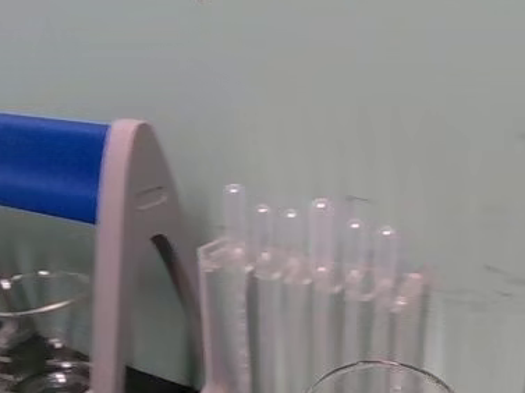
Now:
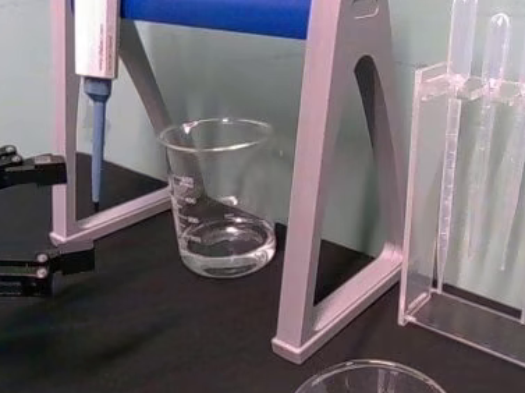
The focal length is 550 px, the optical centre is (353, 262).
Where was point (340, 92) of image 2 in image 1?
[131, 268]
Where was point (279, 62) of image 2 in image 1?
hidden
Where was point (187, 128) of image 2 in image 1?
[6, 284]
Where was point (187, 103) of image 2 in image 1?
[16, 251]
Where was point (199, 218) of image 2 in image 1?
[16, 373]
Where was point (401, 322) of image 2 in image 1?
out of view
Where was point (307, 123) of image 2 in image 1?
[101, 298]
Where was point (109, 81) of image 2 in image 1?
out of view
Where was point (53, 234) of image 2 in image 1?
out of view
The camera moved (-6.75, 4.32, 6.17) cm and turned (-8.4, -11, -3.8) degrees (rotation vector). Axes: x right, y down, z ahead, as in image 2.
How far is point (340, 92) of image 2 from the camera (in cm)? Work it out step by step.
In image 1: (131, 268)
Lens distortion: small
With the camera's turn undone = (131, 268) rotated by (8.4, 11, 3.8) degrees = (247, 178)
Parallax in x = 247 - 340 = -93 px
Pixels from centre = 247 - 353 = -106 px
Depth = (focal length * move right - pixels from centre * move ahead) / parallax = (550 * (-6.75) - (-106) * 6.17) / (-93) = (-3712.5 - (-654.02)) / (-93) = -3058.48 / (-93) = 32.9 cm
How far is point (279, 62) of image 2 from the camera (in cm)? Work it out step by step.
In image 1: hidden, so can't triangulate
Depth by eye ~ 48.3 cm
